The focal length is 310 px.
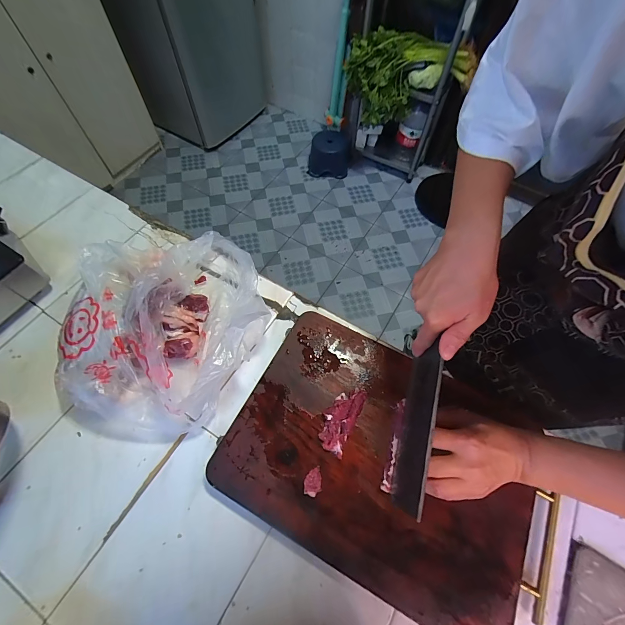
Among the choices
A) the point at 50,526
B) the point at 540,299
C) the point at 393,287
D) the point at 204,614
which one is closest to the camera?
the point at 204,614

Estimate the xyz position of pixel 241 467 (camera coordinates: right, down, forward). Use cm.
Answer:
(-8.3, 18.0, 35.8)

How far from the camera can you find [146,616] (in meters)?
0.313

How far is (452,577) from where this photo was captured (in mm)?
318

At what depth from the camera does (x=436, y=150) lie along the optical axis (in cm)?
158.3

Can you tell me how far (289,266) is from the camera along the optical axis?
4.499ft

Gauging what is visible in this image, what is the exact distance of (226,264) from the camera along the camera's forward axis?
508 mm

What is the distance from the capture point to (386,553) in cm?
32.2

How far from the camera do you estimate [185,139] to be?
1.693 metres

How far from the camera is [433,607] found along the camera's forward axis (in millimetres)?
307

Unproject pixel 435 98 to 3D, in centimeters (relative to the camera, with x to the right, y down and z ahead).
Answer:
(51.7, -89.7, 128.9)

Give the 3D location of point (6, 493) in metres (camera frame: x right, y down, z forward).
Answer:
(-0.356, 0.211, 0.358)

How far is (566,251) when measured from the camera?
25.1 cm

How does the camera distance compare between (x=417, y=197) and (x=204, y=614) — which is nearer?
(x=204, y=614)

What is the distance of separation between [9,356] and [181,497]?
1.041 feet

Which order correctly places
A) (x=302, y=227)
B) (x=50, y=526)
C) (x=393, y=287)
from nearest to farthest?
(x=50, y=526) → (x=393, y=287) → (x=302, y=227)

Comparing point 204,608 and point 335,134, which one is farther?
point 335,134

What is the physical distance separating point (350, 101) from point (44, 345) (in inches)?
68.35

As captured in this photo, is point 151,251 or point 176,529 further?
point 151,251

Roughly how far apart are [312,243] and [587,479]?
50.01 inches

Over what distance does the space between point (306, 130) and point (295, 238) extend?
2.605 feet

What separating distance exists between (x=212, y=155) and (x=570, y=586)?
1.916 metres

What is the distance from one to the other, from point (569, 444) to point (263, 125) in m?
2.030
